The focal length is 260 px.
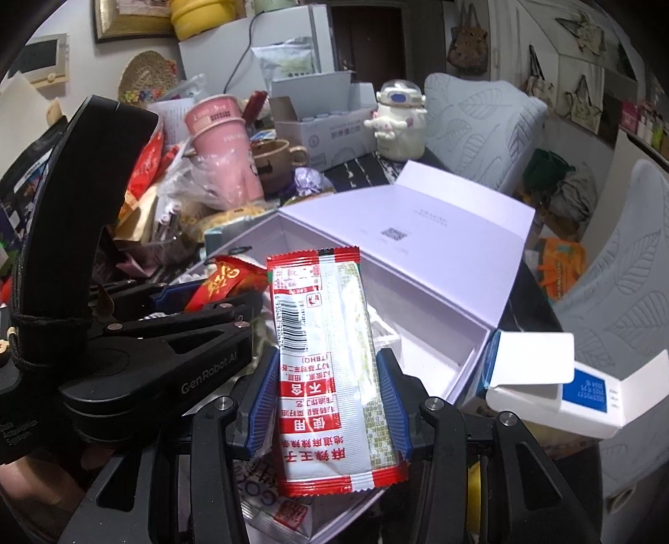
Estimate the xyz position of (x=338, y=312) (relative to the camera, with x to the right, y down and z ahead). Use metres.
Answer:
(0.005, 0.014, 0.131)

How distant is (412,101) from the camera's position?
349mm

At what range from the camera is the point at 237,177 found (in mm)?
290

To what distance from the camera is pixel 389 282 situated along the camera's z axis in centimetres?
18.8

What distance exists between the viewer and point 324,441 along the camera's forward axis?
3.76 inches

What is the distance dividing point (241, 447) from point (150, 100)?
0.667 m

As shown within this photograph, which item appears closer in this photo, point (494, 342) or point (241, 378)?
point (241, 378)

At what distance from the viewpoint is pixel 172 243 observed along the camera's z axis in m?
0.274

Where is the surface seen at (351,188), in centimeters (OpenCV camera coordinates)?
(3.6, -15.4, 38.9)

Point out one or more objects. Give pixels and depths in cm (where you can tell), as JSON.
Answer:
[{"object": "small open blue-and-white carton", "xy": [556, 389]}, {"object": "long red-and-white snack packet", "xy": [326, 368], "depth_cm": 11.3}]

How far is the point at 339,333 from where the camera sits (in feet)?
0.405

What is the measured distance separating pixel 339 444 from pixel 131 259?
339mm

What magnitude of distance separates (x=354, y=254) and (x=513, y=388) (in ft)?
0.391

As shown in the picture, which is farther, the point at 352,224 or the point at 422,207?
the point at 422,207

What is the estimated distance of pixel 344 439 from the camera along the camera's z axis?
0.096 metres

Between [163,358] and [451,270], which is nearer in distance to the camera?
[163,358]

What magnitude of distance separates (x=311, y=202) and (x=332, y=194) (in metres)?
0.047

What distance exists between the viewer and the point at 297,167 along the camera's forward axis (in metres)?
0.396
